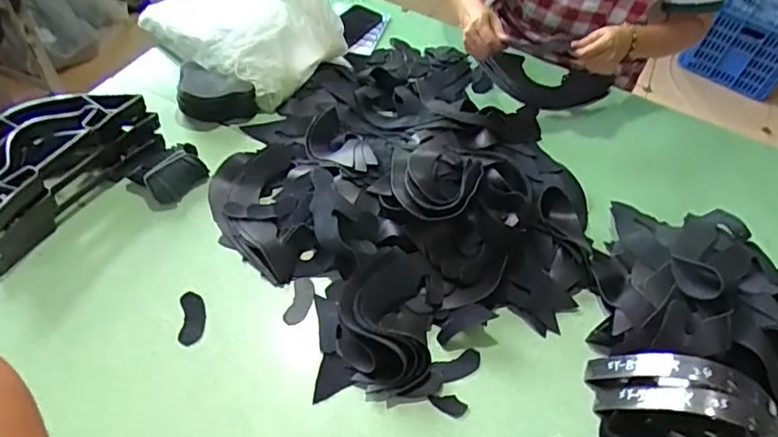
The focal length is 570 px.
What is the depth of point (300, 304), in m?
0.780
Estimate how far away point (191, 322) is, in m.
0.748
